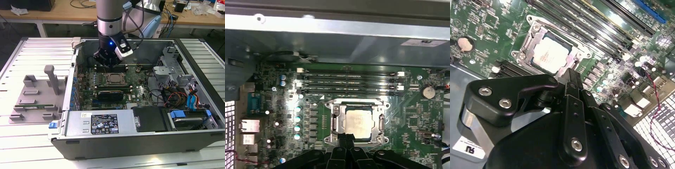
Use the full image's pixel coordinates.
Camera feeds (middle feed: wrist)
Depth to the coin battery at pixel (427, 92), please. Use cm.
22.1cm
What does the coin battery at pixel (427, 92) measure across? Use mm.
23mm
